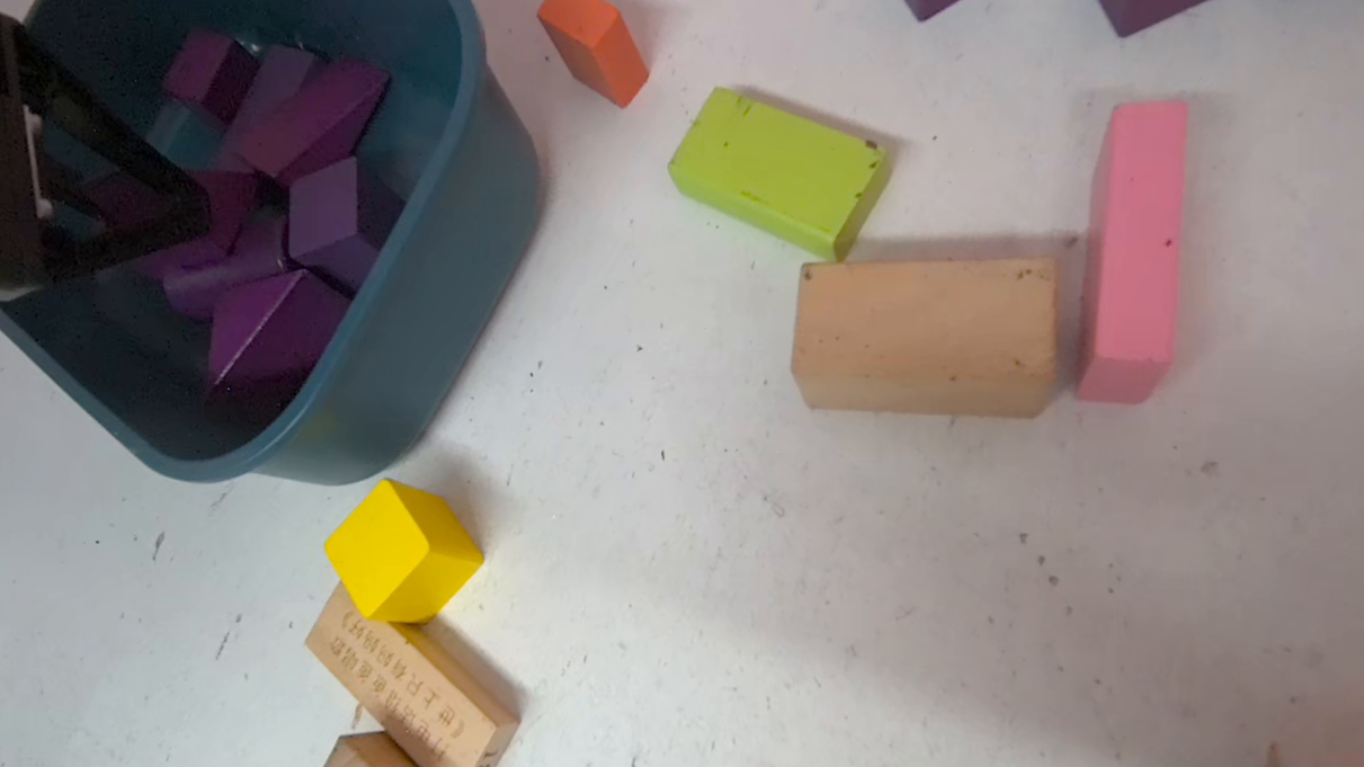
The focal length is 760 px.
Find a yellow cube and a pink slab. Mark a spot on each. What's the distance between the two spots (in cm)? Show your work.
Yellow cube: pixel (407, 554), depth ≈ 22.9 cm
Pink slab: pixel (1128, 348), depth ≈ 17.2 cm
Difference in the image plane ≈ 18.7 cm
Depth difference = 22.9 - 17.2 = 5.7 cm
Distance = √(difference in the image plane² + depth difference²) = √(18.7² + 5.7²) = 19.5 cm
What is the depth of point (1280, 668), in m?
0.170
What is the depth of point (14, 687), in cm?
32.6
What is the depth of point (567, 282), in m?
0.267
